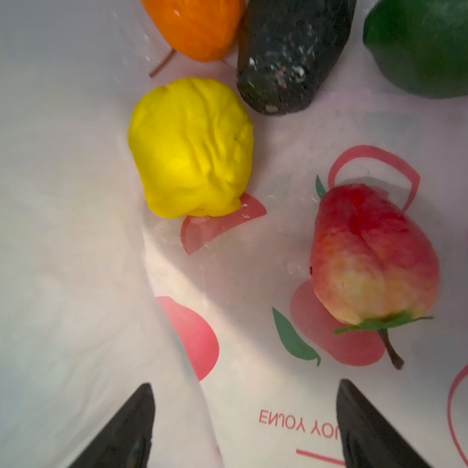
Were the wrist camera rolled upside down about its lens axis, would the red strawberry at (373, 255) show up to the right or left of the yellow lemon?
left
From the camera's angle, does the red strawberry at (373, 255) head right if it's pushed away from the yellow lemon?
yes
